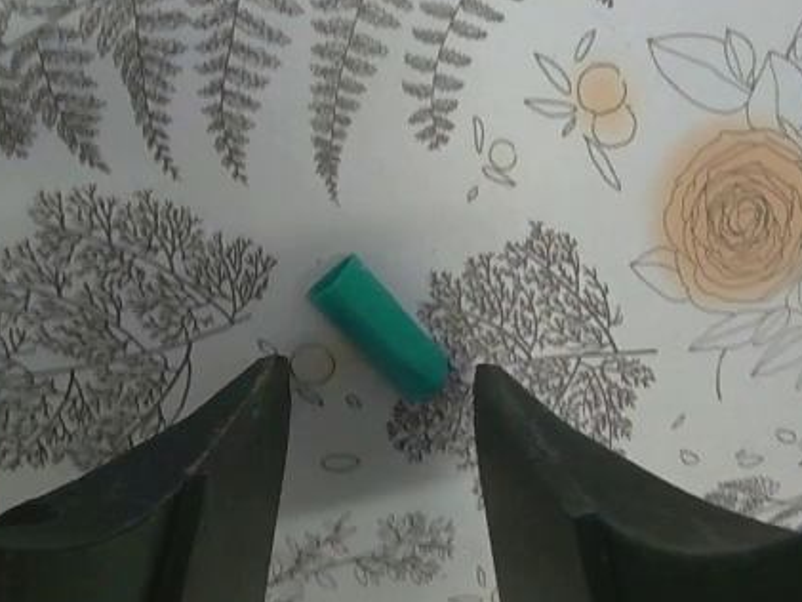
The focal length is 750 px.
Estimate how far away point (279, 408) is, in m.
0.144
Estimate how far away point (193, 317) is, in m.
0.148
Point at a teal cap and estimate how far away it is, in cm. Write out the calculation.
Pixel: (349, 292)
Edge pixels: (327, 272), (439, 389)
Apparent size = sqrt((439 - 327)**2 + (389 - 272)**2) = 162 px
Physical size ~ 3.4 cm
Depth = focal length * physical size / apparent size = 750 * 3.4 / 162 = 15.7 cm
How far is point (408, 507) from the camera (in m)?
0.164
